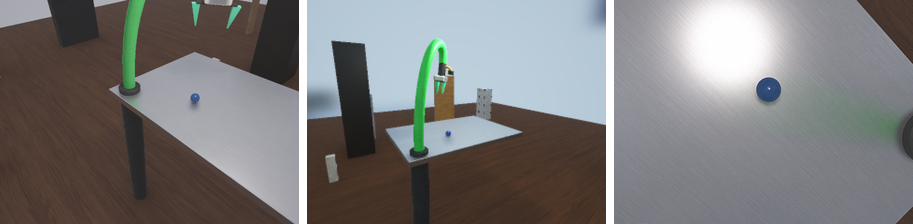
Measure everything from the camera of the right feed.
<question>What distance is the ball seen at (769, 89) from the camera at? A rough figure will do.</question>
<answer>34 cm.</answer>
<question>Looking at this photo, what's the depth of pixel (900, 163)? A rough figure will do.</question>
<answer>41 cm.</answer>
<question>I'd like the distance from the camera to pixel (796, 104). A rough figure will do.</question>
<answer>38 cm.</answer>
